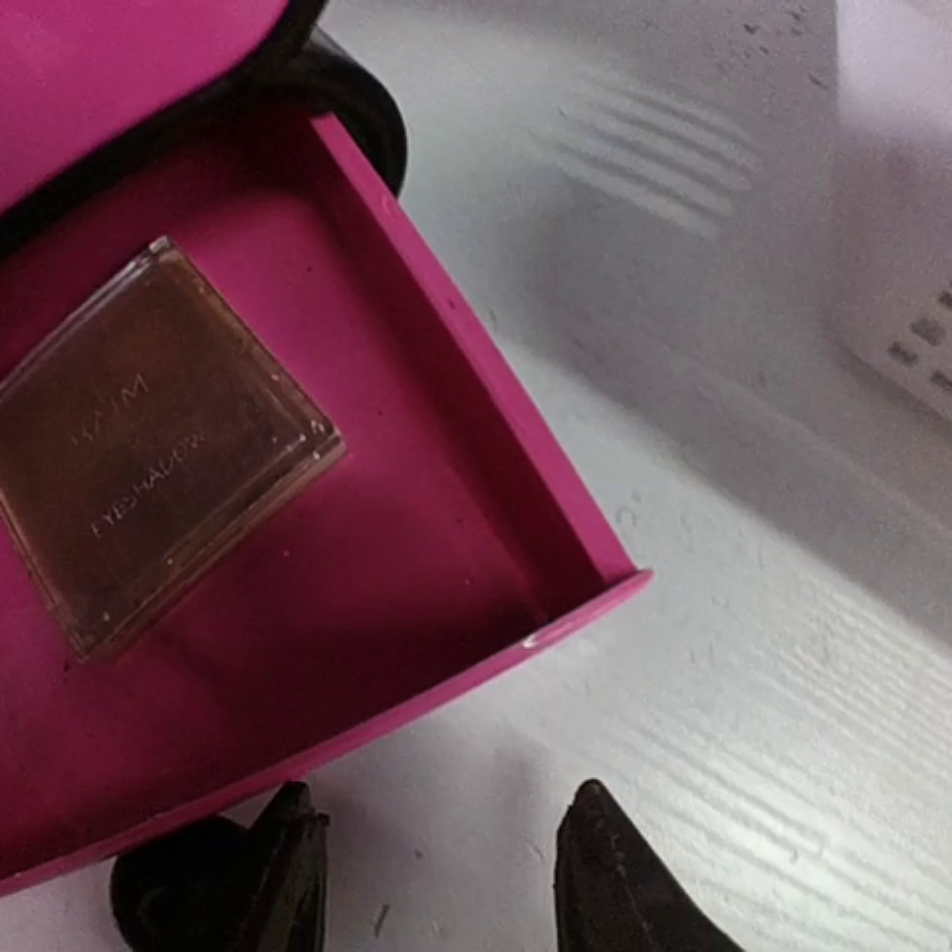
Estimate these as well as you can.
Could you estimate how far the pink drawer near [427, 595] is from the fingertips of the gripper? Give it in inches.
1.5

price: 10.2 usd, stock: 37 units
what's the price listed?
the price is 10.2 usd.

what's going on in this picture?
a gripper is near an open pink drawer with a small square eyeshadow case inside, all on a pale, shiny surface.

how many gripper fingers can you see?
two

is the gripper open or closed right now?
it's open

